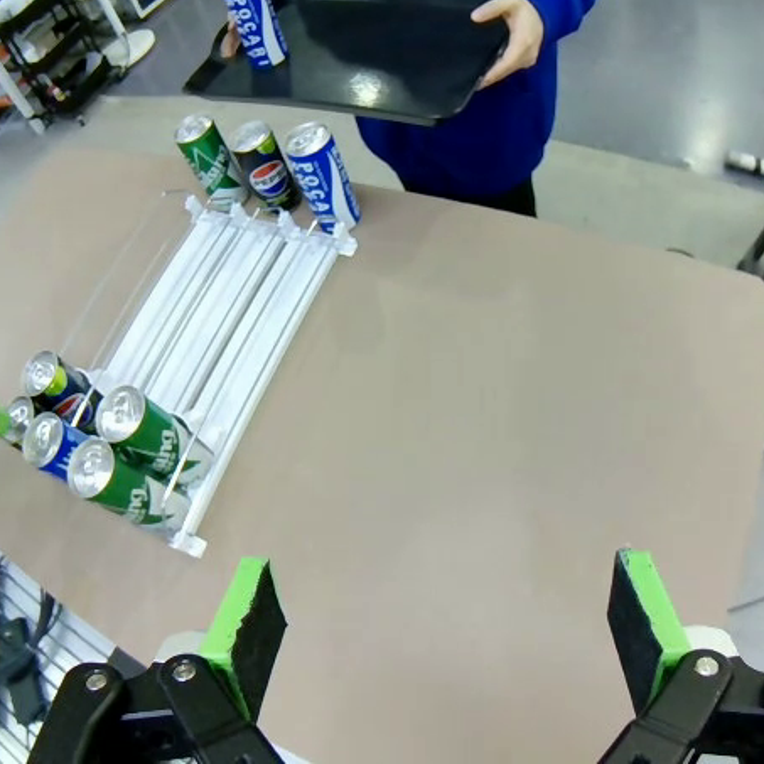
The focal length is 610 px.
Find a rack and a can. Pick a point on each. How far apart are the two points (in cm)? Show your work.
Rack: pixel (208, 334), depth ≈ 64.4 cm
Can: pixel (312, 152), depth ≈ 58.1 cm
Offset in the image plane ≈ 22.3 cm
Depth offset = 64.4 - 58.1 = 6.3 cm
Straight-line distance = sqrt(offset in the image plane^2 + depth offset^2) = sqrt(22.3^2 + 6.3^2) = 23.2 cm
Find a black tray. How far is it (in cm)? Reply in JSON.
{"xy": [392, 51], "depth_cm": 59.1}
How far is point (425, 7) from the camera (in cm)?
61.6
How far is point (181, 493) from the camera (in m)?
0.538
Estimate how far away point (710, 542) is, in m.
0.495
